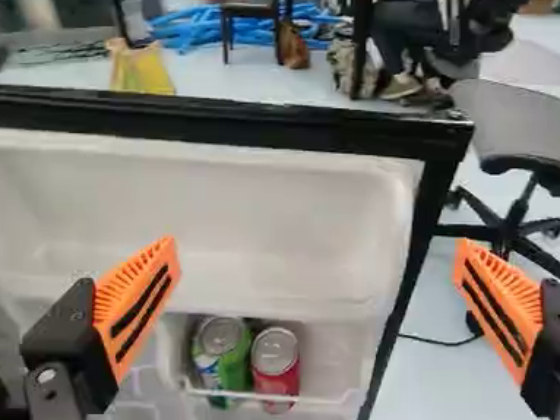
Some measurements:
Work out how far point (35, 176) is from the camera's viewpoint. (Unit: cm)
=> Around 34.4 centimetres.
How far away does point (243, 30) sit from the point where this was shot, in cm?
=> The camera is 308.5 centimetres from point (243, 30).
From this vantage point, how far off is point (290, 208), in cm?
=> Estimated at 33.0 centimetres.
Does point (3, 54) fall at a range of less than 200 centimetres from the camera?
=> Nope
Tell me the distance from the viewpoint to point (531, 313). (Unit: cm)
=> 11.9 centimetres, roughly.
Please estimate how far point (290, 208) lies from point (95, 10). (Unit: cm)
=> 340.9 centimetres or so.
